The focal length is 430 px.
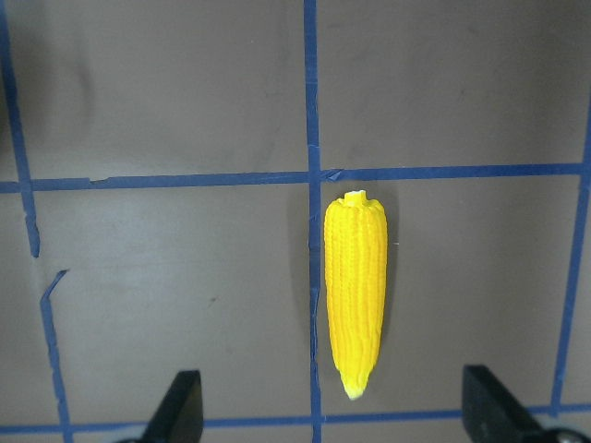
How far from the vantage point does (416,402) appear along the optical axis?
41.6 cm

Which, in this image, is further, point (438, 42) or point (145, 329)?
point (145, 329)

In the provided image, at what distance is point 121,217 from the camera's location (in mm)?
367

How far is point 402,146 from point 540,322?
21.5 cm

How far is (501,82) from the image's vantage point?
349 millimetres

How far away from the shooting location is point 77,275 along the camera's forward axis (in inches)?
14.88

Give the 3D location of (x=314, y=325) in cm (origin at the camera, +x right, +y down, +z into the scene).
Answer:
(1.6, 9.4, 39.5)

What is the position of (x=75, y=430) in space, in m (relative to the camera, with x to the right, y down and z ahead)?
(-0.215, 0.201, 0.414)

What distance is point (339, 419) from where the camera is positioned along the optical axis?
419 millimetres

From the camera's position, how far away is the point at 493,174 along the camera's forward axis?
36.7 cm

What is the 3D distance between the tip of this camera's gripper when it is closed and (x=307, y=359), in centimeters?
25.2

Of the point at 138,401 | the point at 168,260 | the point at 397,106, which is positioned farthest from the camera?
the point at 138,401

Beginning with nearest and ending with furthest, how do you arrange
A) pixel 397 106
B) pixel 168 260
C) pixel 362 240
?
pixel 362 240, pixel 397 106, pixel 168 260

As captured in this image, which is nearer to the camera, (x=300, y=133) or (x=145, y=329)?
(x=300, y=133)

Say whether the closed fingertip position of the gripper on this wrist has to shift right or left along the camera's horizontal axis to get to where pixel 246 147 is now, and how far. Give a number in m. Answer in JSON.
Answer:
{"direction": "left", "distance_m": 0.054}

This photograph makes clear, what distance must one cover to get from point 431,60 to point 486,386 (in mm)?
286

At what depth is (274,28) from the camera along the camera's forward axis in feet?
1.10

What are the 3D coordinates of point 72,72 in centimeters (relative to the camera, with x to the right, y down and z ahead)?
(-17.8, -12.0, 33.9)

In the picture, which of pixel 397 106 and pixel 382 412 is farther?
pixel 382 412

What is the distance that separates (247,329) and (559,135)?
0.32m

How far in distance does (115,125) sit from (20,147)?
81 millimetres

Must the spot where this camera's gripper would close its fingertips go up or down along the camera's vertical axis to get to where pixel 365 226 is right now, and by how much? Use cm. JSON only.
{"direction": "up", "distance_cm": 5.5}

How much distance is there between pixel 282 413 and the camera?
41.5 cm

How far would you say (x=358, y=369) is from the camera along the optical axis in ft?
1.20

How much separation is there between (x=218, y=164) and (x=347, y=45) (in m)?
0.14

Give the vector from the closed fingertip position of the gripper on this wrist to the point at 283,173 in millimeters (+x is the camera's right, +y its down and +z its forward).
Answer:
(-24, -100, 201)
